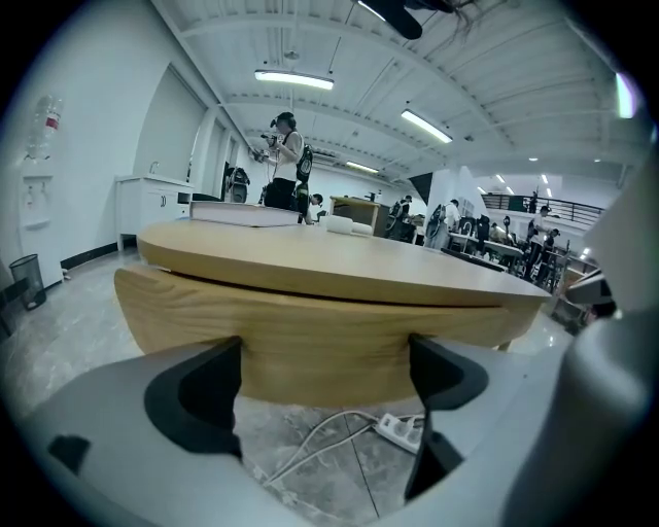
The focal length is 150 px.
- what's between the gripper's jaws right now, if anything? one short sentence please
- the edge of a light wooden tabletop or board is between the jaws, though it's hard to tell if they're actually gripping it.
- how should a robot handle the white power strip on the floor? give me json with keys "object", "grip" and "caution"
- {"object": "white power strip", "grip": "hold it gently by the plastic body", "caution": "don't pull on the cords, and keep it away from water"}
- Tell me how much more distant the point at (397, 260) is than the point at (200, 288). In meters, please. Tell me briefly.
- Roughly 0.08 m.
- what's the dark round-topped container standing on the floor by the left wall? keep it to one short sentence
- it looks like a trash bin.
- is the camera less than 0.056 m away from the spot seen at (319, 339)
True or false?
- false
